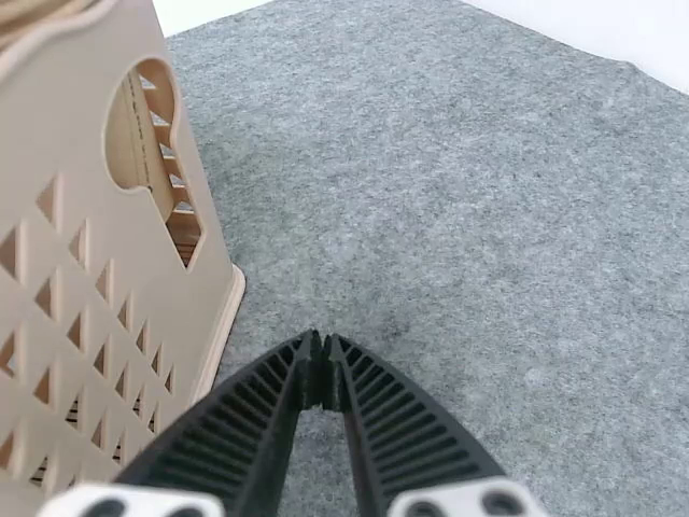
**What distance is the point at (164, 179) from the camera at in millimetres? No need to be exact. Digits only.**
178

**Can you tell me which is farther away, the point at (47, 145) or the point at (153, 288)?**
point at (153, 288)

**please estimate depth for the point at (387, 350)
(in millimetres) No need to be exact. Digits only.**
230

**Which lies at the greater depth: the point at (398, 269) or the point at (364, 186)?**
point at (364, 186)

**Report the depth value at the point at (297, 117). (in millimetres) No need to be exact. Digits only.**
354

